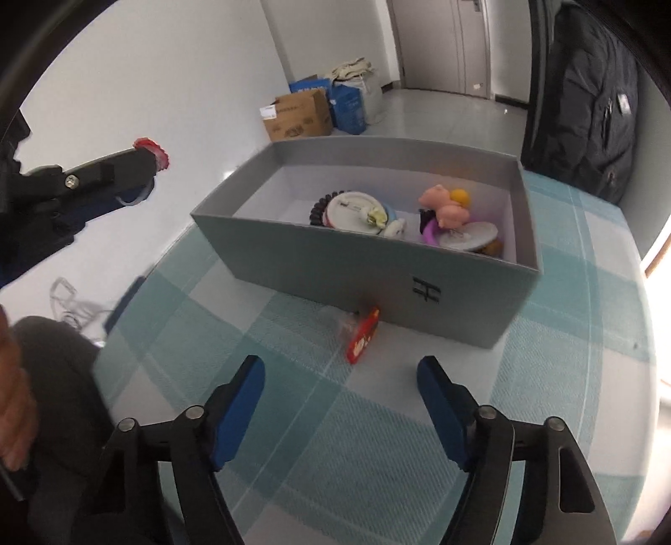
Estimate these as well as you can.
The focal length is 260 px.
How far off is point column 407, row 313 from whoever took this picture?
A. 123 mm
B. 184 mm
A
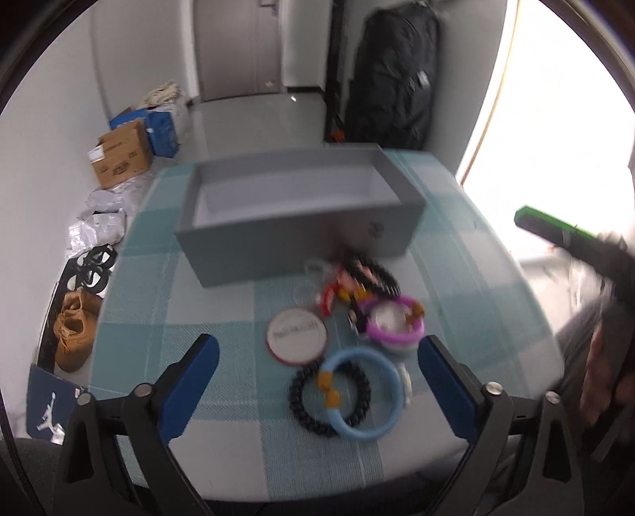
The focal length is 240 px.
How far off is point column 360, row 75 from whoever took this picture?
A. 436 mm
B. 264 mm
A
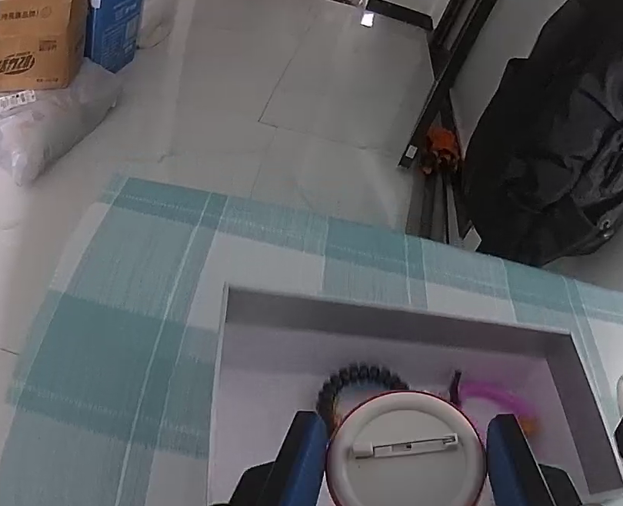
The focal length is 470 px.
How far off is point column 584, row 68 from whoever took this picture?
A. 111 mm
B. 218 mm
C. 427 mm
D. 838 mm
C
